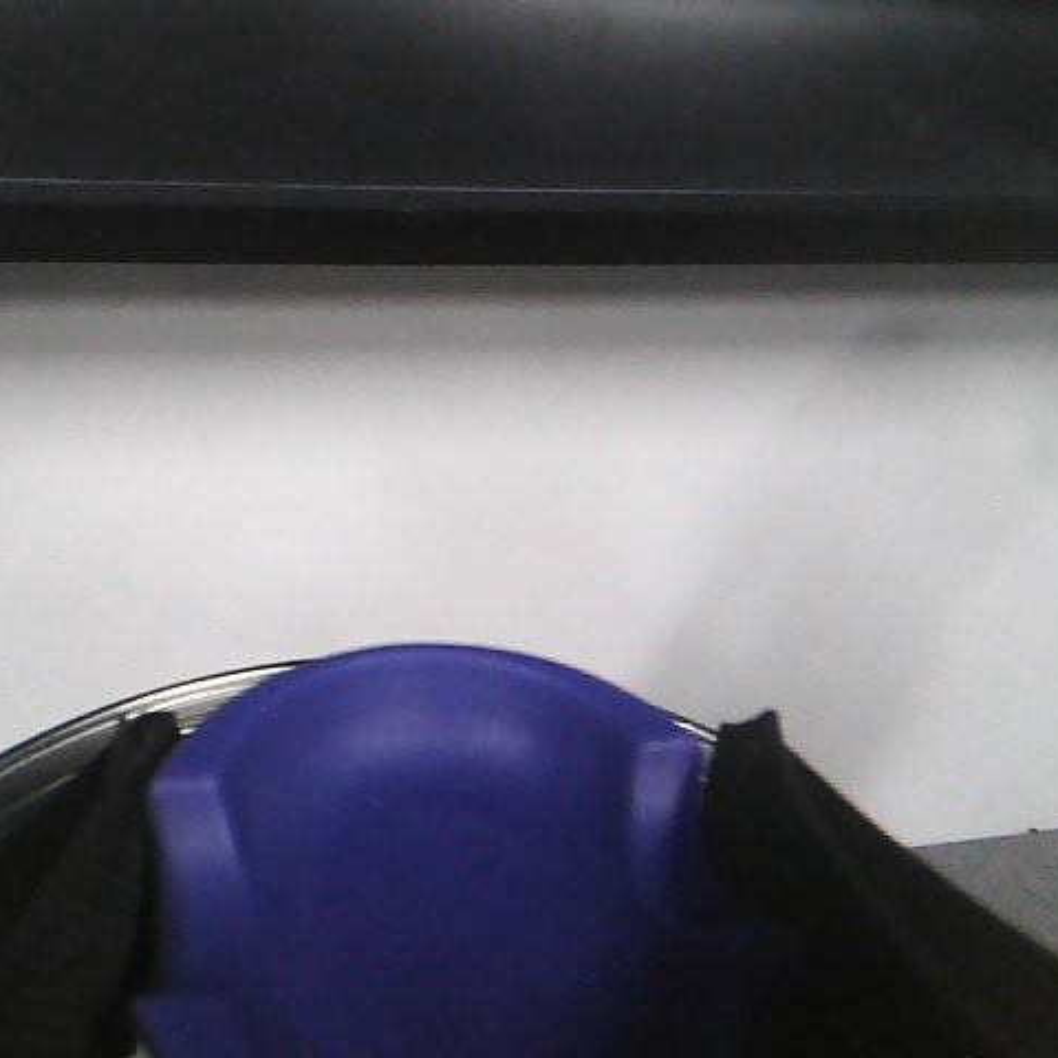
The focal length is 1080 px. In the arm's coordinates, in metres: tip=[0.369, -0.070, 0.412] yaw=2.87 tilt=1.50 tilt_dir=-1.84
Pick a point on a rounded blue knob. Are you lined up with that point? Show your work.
Rounded blue knob: at (435, 862)
Spot straight below the gripper: (451, 794)
Gap right in the image ≈ -0.002 m
Gap up in the image ≈ -0.009 m
Image right, in the arm's axes = (cos(yaw), sin(yaw)) = (cos(2.87), sin(2.87)) = (-0.963, 0.268)
Image up, in the arm's axes = (-sin(yaw), cos(yaw)) = (-0.268, -0.963)
Move = gap right × image right + gap up × image up = -0.002 × (-0.963, 0.268) + (-0.009) × (-0.268, -0.963) = (0.004, 0.008) m
Target = tip + move = (0.369, -0.070) + (0.004, 0.008) = (0.373, -0.062) m
Distance to move = √(0.004² + 0.008²) = 0.009 m
Lined up (within 0.02 m)? 0.009 < 0.02, so yes
